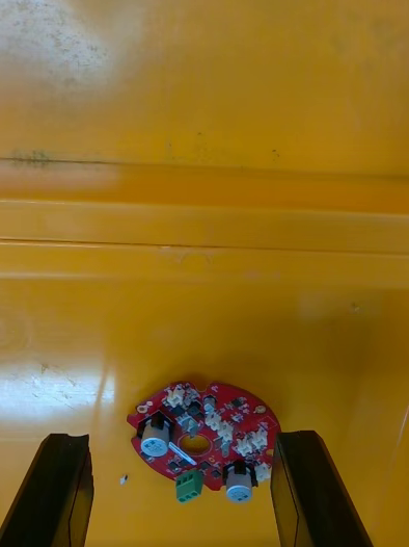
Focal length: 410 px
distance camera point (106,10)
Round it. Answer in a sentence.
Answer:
Its depth is about 17cm.
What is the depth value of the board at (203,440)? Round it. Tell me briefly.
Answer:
Roughly 26cm from the viewpoint.
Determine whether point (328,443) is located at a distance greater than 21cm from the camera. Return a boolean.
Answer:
True
